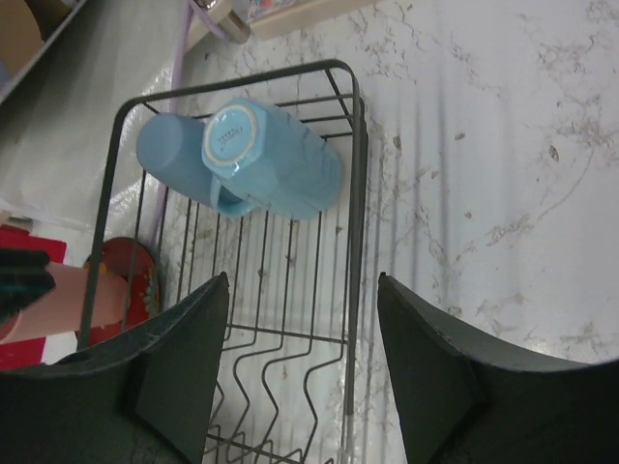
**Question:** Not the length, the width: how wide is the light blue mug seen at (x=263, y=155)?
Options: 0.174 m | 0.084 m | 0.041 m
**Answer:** 0.084 m

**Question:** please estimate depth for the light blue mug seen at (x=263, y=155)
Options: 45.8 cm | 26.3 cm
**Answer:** 26.3 cm

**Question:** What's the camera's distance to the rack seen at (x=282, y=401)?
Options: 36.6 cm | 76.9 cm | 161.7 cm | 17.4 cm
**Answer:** 36.6 cm

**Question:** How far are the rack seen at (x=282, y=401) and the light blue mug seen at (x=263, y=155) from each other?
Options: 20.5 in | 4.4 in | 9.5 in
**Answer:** 9.5 in

